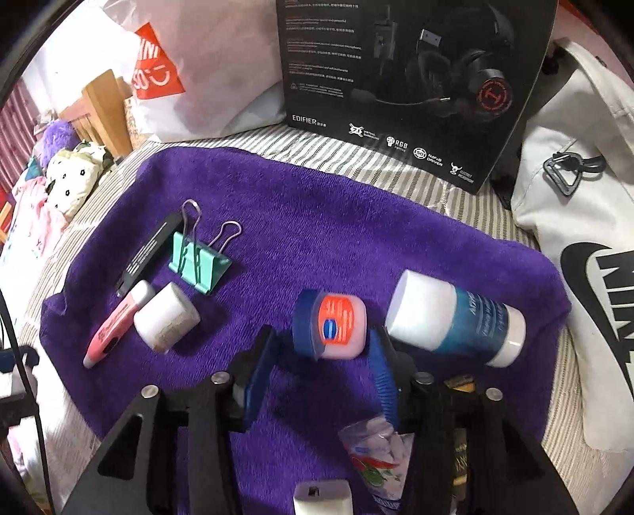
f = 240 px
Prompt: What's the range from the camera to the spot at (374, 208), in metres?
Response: 0.139

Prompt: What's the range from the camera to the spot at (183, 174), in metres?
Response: 0.169

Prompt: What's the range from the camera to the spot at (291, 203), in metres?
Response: 0.158

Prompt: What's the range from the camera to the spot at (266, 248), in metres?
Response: 0.156

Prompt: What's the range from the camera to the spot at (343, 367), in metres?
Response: 0.122

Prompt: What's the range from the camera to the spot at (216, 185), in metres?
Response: 0.167

